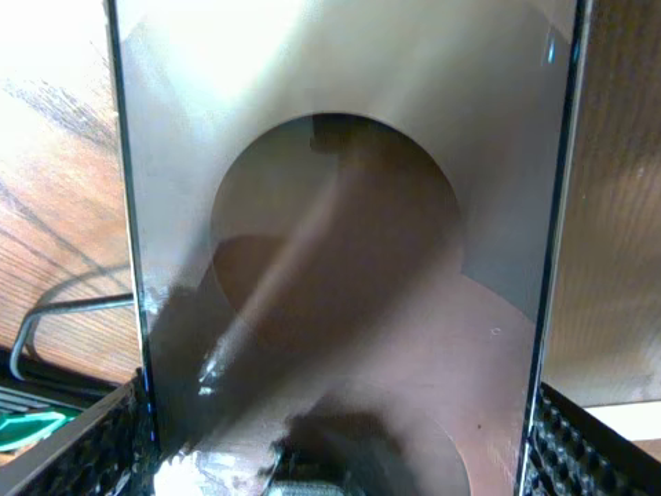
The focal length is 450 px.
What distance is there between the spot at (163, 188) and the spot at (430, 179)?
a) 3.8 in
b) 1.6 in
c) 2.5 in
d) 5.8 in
b
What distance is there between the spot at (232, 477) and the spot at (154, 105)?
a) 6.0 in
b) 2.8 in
b
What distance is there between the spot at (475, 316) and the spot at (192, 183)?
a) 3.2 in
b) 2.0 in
b
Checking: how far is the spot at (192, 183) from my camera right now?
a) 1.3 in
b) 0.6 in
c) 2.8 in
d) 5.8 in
c
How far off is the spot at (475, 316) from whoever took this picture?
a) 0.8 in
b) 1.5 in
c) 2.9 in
c
